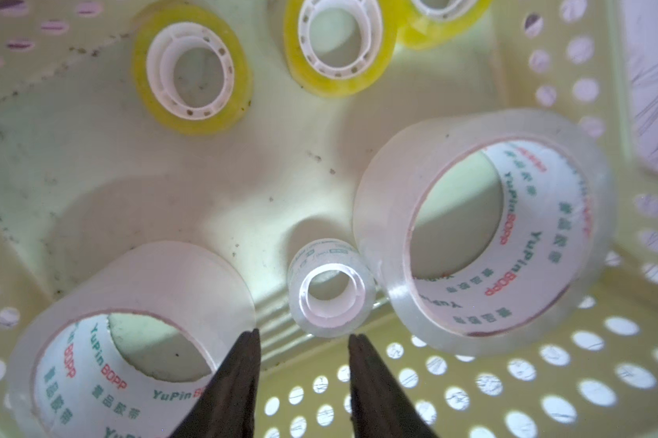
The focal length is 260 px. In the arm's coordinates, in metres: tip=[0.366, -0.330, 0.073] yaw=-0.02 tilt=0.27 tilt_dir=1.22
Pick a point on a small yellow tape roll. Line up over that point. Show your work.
Small yellow tape roll: at (177, 28)
Spot straight below the gripper: (298, 289)
Offset right in the picture ≈ -0.047 m
Offset up in the picture ≈ 0.110 m
Picture right, in the arm's axes = (cos(yaw), sin(yaw)) = (cos(-0.02), sin(-0.02)) = (1.000, -0.020)
Picture up, in the arm's axes = (-sin(yaw), cos(yaw)) = (0.020, 1.000)
Move = offset right · picture right + offset up · picture up = -0.047 · (1.000, -0.020) + 0.110 · (0.020, 1.000) = (-0.045, 0.111) m
New position = tip + move = (0.366, -0.330) + (-0.045, 0.111) = (0.321, -0.219) m
Distance to move = √((-0.045)² + 0.111²) = 0.120 m
Lined up to begin with (within 0.02 m)? 0.120 ≥ 0.02, so no
